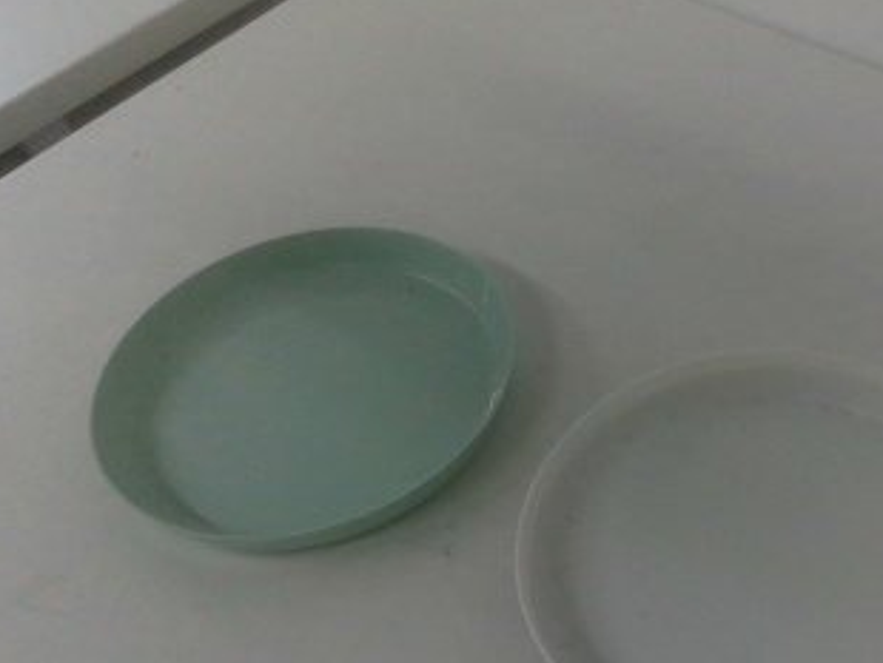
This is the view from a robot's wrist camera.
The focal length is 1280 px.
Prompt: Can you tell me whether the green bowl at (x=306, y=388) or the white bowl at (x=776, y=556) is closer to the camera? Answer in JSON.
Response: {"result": "white bowl"}

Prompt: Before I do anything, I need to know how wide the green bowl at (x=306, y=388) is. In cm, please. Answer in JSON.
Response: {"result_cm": 18.8}

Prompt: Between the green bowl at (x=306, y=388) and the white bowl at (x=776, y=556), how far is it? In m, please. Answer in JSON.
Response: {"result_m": 0.231}

